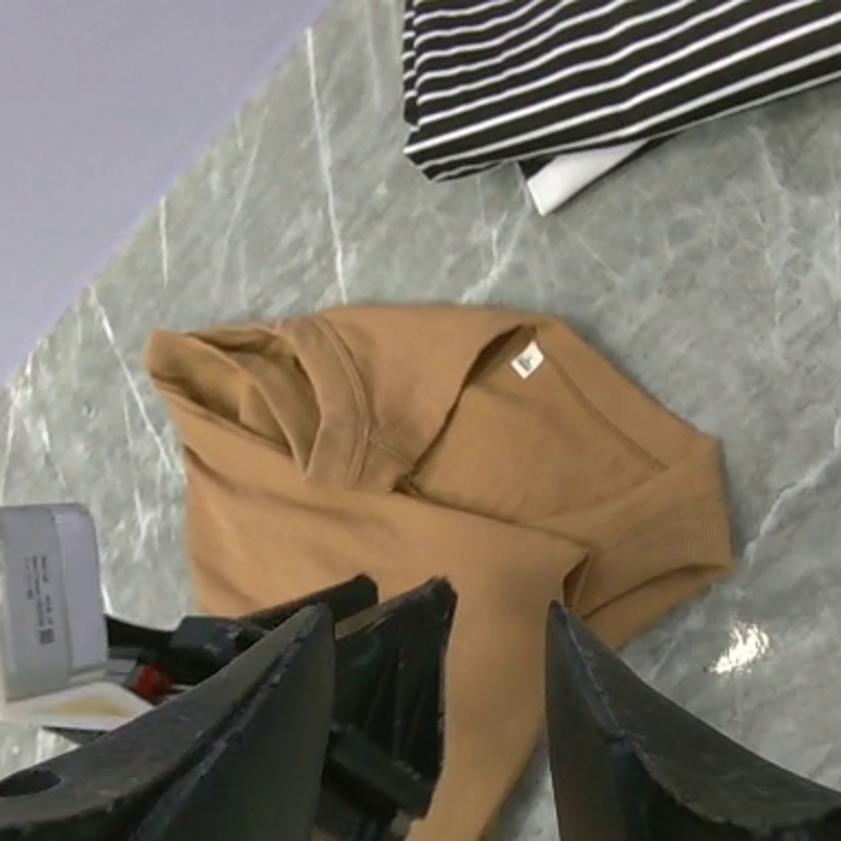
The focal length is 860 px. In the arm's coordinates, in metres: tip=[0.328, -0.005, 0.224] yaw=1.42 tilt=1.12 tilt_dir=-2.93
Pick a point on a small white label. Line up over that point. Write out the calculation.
Small white label: at (528, 360)
Spot straight below the gripper: (796, 631)
Offset right in the image ≈ -0.112 m
Offset up in the image ≈ 0.123 m
Image right, in the arm's axes = (cos(yaw), sin(yaw)) = (cos(1.42), sin(1.42)) = (0.150, 0.989)
Image up, in the arm's axes = (-sin(yaw), cos(yaw)) = (-0.989, 0.150)
Move = offset right × image right + offset up × image up = -0.112 × (0.150, 0.989) + 0.123 × (-0.989, 0.150) = (-0.138, -0.092) m
Target = tip + move = (0.328, -0.005) + (-0.138, -0.092) = (0.190, -0.097) m
Distance to move = √((-0.138)² + (-0.092)²) = 0.166 m
Lined up before the move (within 0.02 m)? 0.166 ≥ 0.02, so no
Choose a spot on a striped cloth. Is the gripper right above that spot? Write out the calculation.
Striped cloth: at (539, 82)
Spot straight below the gripper: (796, 631)
Offset right in the image ≈ -0.077 m
Offset up in the image ≈ 0.222 m
Image right, in the arm's axes = (cos(yaw), sin(yaw)) = (cos(1.42), sin(1.42)) = (0.150, 0.989)
Image up, in the arm's axes = (-sin(yaw), cos(yaw)) = (-0.989, 0.150)
Move = offset right × image right + offset up × image up = -0.077 × (0.150, 0.989) + 0.222 × (-0.989, 0.150) = (-0.231, -0.043) m
Target = tip + move = (0.328, -0.005) + (-0.231, -0.043) = (0.097, -0.048) m
Distance to move = √((-0.231)² + (-0.043)²) = 0.235 m
Lined up (within 0.02 m)? 0.235 ≥ 0.02, so no
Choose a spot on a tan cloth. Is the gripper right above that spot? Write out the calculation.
Tan cloth: at (384, 443)
Spot straight below the gripper: (796, 631)
Offset right in the image ≈ -0.178 m
Offset up in the image ≈ 0.088 m
Image right, in the arm's axes = (cos(yaw), sin(yaw)) = (cos(1.42), sin(1.42)) = (0.150, 0.989)
Image up, in the arm's axes = (-sin(yaw), cos(yaw)) = (-0.989, 0.150)
Move = offset right × image right + offset up × image up = -0.178 × (0.150, 0.989) + 0.088 × (-0.989, 0.150) = (-0.114, -0.163) m
Target = tip + move = (0.328, -0.005) + (-0.114, -0.163) = (0.214, -0.168) m
Distance to move = √((-0.114)² + (-0.163)²) = 0.199 m
Lined up (within 0.02 m)? 0.199 ≥ 0.02, so no
